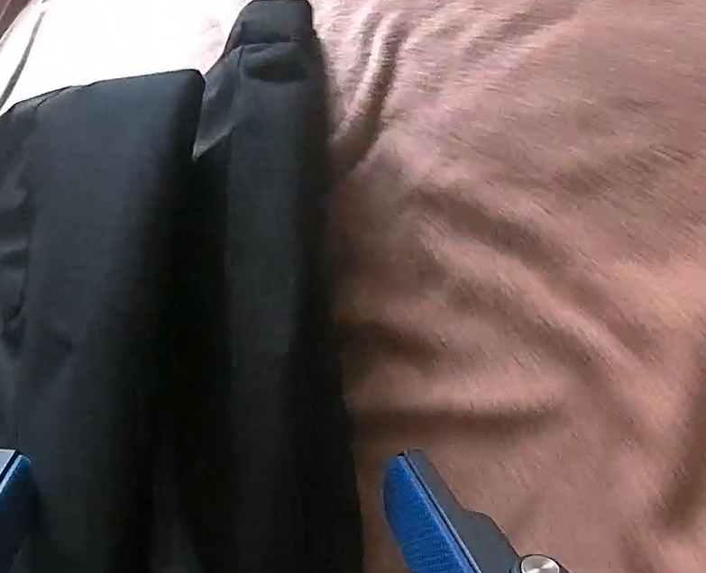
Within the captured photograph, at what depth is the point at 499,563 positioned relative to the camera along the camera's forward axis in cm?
7.8

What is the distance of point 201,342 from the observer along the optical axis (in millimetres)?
137

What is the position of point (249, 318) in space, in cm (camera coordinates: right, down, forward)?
(-2.6, 0.8, 13.7)

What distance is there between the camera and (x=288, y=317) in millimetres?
137

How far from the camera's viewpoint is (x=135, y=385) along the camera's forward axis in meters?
0.12

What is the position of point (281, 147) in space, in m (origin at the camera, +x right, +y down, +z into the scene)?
(-0.020, -0.041, 0.160)

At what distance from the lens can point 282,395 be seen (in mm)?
129

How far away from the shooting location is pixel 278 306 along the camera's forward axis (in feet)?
0.45

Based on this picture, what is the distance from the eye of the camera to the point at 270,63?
173mm

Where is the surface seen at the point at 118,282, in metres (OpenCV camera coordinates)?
(-0.057, -0.001, 0.128)

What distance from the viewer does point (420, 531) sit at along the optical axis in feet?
0.31

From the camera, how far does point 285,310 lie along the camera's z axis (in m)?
0.14
